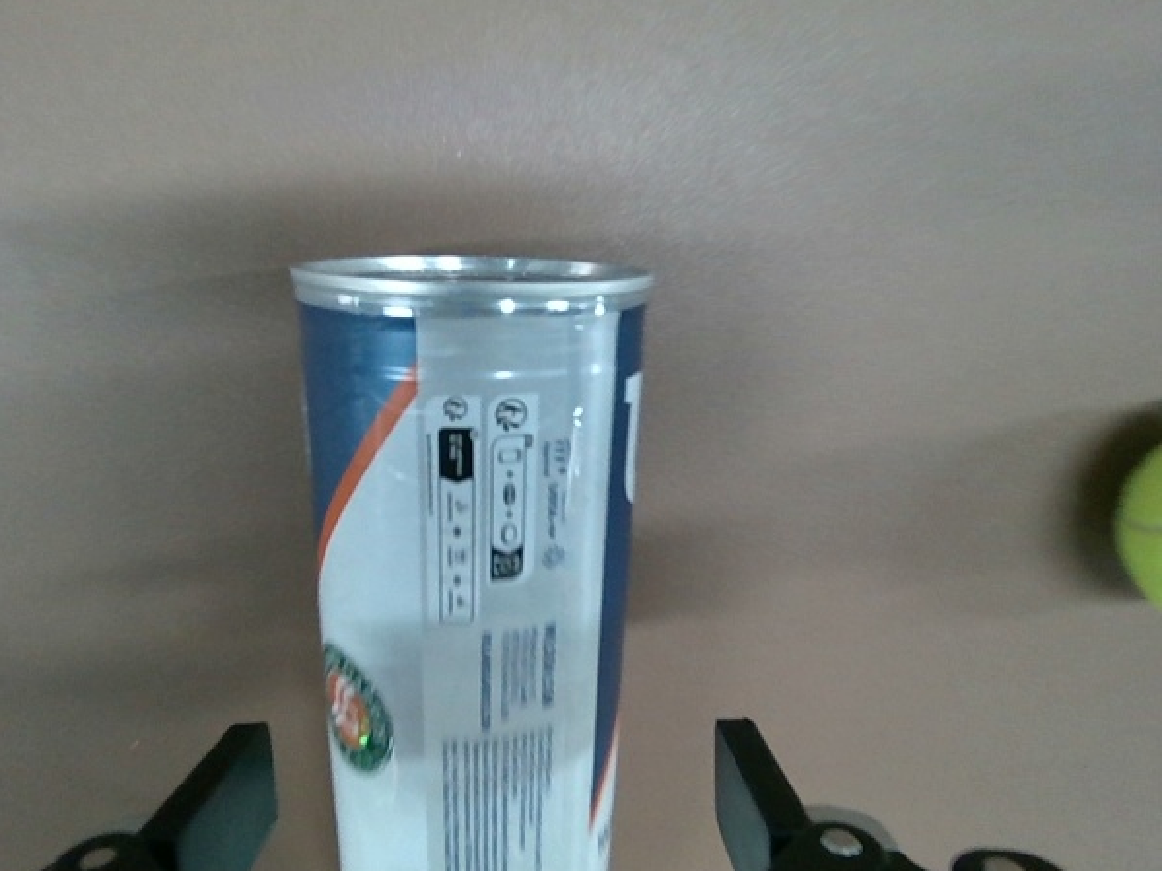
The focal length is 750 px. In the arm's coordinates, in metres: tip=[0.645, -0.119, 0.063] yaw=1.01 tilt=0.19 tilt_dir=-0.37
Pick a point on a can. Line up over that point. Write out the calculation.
Can: at (473, 380)
Where the gripper would land: (494, 733)
Error right in the picture ≈ -0.001 m
Error up in the picture ≈ 0.079 m
Picture right, in the arm's axes = (cos(yaw), sin(yaw)) = (cos(1.01), sin(1.01)) = (0.532, 0.847)
Picture up, in the arm's axes = (-sin(yaw), cos(yaw)) = (-0.847, 0.532)
Move = error right × picture right + error up × picture up = -0.001 × (0.532, 0.847) + 0.079 × (-0.847, 0.532) = (-0.067, 0.041) m
Target = tip + move = (0.645, -0.119) + (-0.067, 0.041) = (0.578, -0.078) m
Distance to move = √((-0.067)² + 0.041²) = 0.079 m
Already lined up (within 0.02 m)? 0.079 ≥ 0.02, so no
